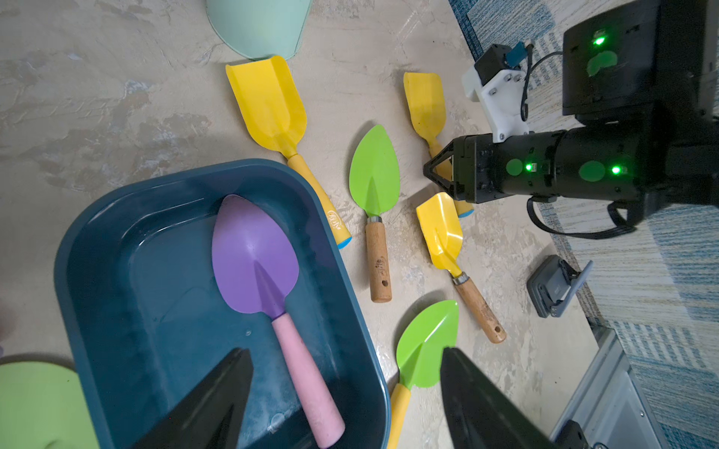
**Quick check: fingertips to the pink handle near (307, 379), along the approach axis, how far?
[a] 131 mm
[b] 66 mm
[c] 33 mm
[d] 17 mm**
[b] 66 mm

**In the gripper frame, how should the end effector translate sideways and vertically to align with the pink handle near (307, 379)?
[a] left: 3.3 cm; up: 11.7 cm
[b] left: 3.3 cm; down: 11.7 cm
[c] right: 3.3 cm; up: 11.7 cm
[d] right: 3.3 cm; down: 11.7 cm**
[b] left: 3.3 cm; down: 11.7 cm

